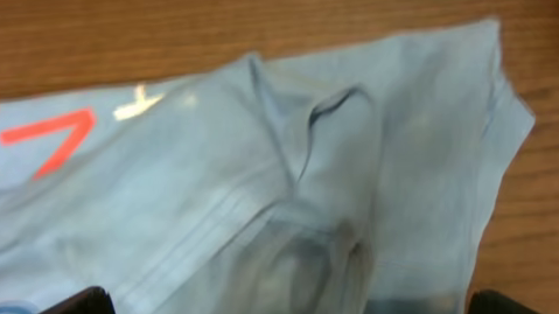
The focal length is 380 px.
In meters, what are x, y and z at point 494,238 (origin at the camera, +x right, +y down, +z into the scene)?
(0.102, 0.039, 0.174)

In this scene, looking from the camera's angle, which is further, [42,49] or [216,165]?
[42,49]

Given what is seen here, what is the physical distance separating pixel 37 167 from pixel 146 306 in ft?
0.321

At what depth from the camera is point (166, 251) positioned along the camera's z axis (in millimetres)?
196

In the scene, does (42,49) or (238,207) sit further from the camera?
(42,49)

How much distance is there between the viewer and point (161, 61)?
0.206m

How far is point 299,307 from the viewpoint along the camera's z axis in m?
0.184

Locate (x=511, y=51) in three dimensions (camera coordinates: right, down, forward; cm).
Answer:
(11.2, -5.1, 18.0)

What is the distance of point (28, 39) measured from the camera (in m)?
0.219

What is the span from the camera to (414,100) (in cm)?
18.5

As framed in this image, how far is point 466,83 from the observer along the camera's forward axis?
0.182 metres

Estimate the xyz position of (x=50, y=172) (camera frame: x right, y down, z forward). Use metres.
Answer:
(-0.126, 0.008, 0.210)

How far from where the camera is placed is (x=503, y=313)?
77 millimetres

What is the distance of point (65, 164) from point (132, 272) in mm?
70

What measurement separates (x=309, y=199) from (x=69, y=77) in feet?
0.488

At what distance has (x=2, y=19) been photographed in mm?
222

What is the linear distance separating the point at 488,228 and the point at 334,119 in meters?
0.090

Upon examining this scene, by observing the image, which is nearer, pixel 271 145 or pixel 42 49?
pixel 271 145

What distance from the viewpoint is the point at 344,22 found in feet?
0.634

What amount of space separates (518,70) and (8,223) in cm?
27.8

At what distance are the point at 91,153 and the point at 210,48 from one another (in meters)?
0.086
